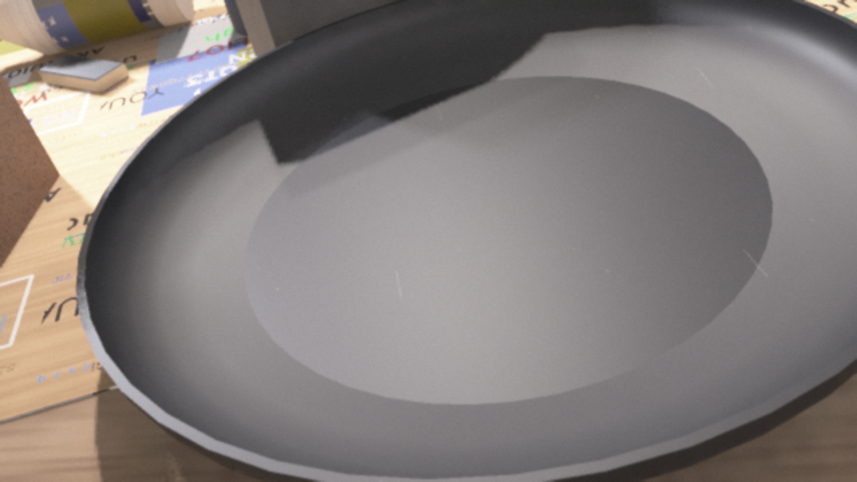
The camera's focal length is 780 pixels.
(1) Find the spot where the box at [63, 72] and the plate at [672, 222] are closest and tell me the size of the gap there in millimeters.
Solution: roughly 125 mm
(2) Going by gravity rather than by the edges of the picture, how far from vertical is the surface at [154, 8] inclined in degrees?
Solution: roughly 21 degrees
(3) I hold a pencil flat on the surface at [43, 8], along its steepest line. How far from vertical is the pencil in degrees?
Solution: roughly 10 degrees
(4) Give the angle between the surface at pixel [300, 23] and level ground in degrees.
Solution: roughly 90 degrees
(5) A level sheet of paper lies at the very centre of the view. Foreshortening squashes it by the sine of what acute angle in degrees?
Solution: roughly 37 degrees
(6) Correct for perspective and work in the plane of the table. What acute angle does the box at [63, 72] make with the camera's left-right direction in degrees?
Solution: roughly 33 degrees
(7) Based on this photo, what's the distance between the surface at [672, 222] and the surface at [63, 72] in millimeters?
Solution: roughly 347 mm
